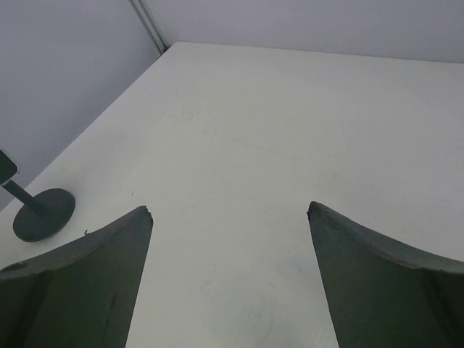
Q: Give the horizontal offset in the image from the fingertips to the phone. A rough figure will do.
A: 0.33 meters to the left
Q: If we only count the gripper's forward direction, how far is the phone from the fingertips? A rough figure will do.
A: about 0.19 meters
